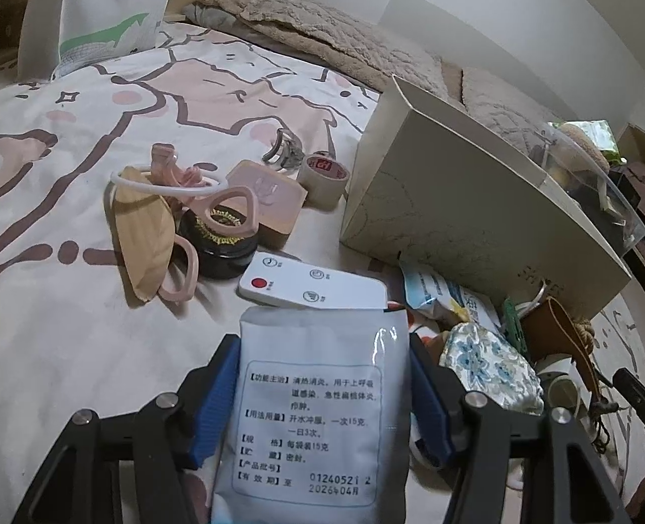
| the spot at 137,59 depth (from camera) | 0.329 m. |
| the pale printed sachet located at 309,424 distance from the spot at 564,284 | 0.267 m. |
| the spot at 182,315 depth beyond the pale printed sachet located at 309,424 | 0.046 m. |
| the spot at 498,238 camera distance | 0.208 m. |
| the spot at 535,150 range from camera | 0.608 m. |
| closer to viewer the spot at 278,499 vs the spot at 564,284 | The spot at 278,499. |
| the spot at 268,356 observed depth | 0.108 m. |
